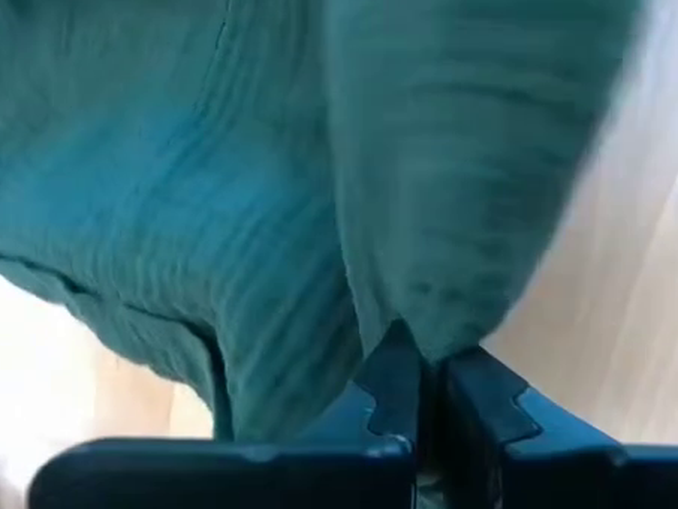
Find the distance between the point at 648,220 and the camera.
Close to 4.7in.
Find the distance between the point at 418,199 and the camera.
Close to 4.3in.
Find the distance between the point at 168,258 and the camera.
Close to 5.8in.
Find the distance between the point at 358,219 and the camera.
Close to 4.8in.
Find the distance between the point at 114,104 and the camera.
Close to 7.3in.
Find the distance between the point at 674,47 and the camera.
Close to 4.6in.
